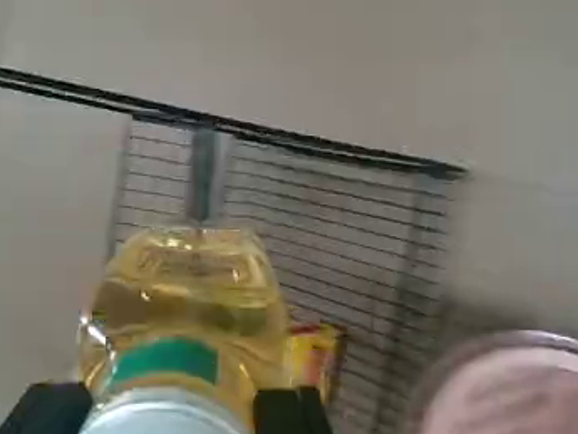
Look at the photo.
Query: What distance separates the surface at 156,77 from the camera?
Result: In this image, the depth of the surface at 156,77 is roughly 677 millimetres.
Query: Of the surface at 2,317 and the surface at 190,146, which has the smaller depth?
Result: From the camera's viewpoint, the closer of the surface at 2,317 and the surface at 190,146 is the surface at 190,146.
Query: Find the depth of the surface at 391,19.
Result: The surface at 391,19 lies at roughly 530 millimetres from the camera.
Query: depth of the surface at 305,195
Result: The distance from the camera to the surface at 305,195 comes out to 567 millimetres.
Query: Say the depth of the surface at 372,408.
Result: From where the picture was taken, the surface at 372,408 is about 523 millimetres away.
